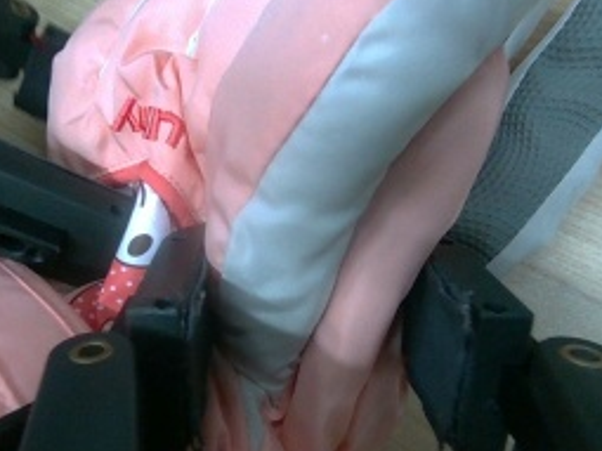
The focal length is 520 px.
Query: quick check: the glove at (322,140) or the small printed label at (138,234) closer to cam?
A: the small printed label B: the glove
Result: B
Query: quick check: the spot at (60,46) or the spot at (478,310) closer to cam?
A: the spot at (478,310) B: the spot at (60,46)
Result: A
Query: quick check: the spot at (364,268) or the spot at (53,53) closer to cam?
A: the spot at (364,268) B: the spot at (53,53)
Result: A
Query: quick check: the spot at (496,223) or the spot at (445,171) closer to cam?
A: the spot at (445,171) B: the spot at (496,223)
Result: A
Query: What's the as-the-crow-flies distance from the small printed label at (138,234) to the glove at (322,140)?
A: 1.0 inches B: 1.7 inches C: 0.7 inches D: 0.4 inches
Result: B
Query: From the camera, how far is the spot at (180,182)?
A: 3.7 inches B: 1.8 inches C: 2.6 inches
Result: A
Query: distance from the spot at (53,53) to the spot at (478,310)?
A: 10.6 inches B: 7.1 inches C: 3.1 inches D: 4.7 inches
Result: D
